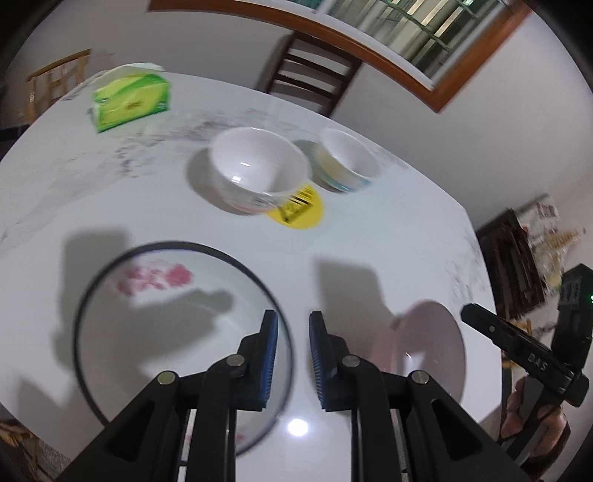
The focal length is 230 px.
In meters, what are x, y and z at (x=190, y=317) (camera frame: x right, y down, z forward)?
(-0.091, 0.055, 0.184)

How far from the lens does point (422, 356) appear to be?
0.772 feet

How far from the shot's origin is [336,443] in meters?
0.182

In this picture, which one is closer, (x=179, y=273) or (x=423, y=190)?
(x=179, y=273)

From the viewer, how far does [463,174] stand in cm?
120.6

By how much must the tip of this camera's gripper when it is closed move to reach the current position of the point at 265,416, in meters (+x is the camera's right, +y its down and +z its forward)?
(-0.020, 0.090, 0.013)

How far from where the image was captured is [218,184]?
0.218 m

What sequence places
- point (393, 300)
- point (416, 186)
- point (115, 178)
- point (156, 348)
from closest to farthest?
point (156, 348)
point (115, 178)
point (393, 300)
point (416, 186)

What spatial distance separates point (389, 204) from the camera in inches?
16.24

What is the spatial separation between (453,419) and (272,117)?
0.490 metres

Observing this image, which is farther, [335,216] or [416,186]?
[416,186]

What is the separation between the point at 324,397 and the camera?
64 mm

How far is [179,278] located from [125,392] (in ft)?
0.392

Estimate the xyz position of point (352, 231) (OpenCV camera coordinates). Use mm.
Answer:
(90, -37, 330)

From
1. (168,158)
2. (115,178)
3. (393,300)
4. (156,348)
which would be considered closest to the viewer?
(156,348)

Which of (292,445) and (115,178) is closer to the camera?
(292,445)

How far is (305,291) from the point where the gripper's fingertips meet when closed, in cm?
12.4

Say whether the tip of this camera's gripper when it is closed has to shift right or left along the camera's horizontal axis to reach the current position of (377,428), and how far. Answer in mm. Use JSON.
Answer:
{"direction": "right", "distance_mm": 23}

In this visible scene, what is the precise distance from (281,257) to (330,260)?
0.066 metres

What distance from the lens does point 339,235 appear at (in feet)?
1.029

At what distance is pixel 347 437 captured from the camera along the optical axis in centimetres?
18.9

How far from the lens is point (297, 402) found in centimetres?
19.2

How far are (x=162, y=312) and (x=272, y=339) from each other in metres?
0.138

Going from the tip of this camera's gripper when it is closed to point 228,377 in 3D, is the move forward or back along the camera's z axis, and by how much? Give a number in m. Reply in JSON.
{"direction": "back", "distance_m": 0.066}

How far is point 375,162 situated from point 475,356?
0.467 metres

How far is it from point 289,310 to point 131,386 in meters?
0.178

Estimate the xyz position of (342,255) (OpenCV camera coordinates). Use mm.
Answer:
(68, -1, 300)
